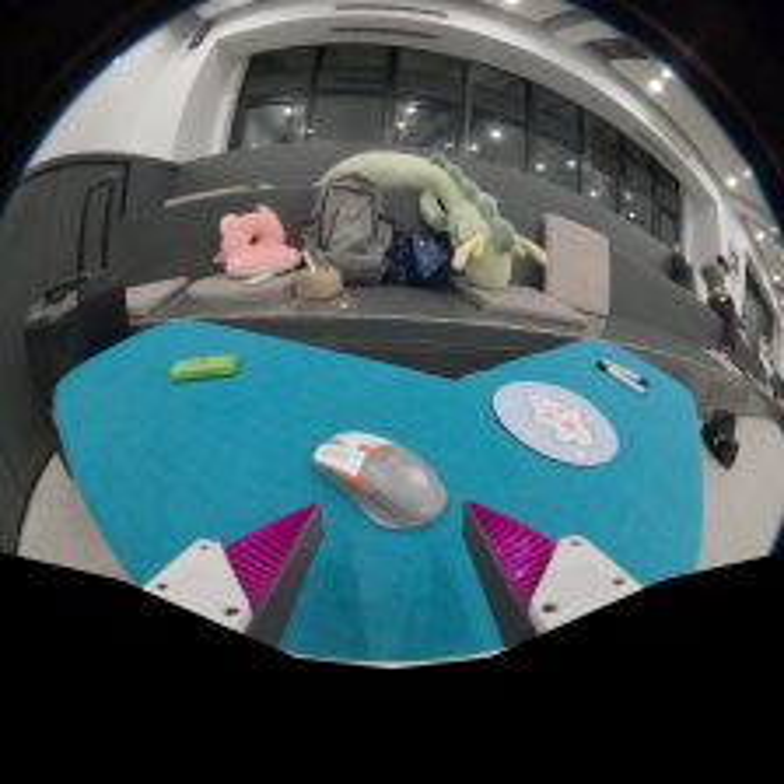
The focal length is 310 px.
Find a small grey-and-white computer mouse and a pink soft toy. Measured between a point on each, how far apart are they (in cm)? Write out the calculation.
Small grey-and-white computer mouse: at (397, 488), depth ≈ 22.8 cm
Pink soft toy: at (253, 243), depth ≈ 101.7 cm
Difference across the image ≈ 85.5 cm
Depth difference = 101.7 − 22.8 = 78.9 cm
Total distance = √(difference across the image² + depth difference²) = √(85.5² + 78.9²) = 116.3 cm
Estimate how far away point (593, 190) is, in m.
2.277
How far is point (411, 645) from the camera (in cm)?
13.9
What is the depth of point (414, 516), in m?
0.222
